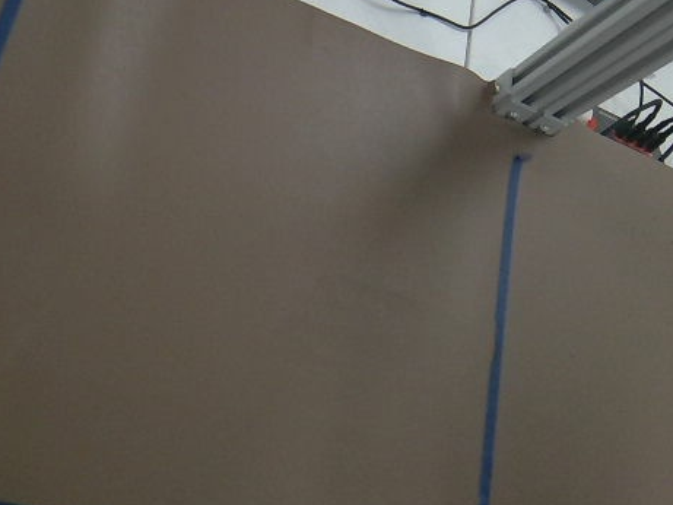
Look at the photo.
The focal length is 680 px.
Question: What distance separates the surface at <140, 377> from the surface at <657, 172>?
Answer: approximately 0.521 m

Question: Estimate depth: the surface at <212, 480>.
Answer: approximately 0.404 m

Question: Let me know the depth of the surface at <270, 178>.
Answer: approximately 0.485 m

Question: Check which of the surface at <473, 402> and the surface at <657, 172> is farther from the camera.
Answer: the surface at <657, 172>

